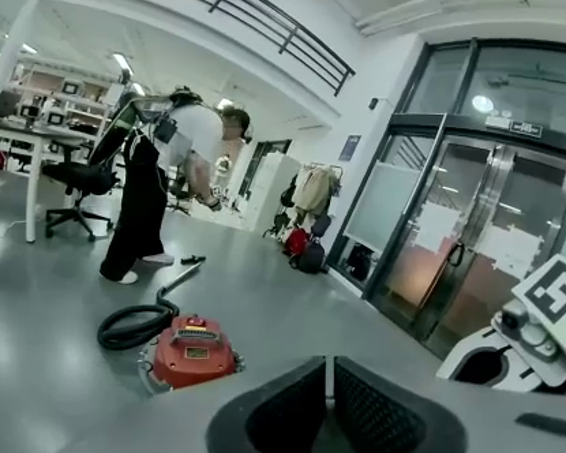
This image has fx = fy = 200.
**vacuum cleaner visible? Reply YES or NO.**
YES.

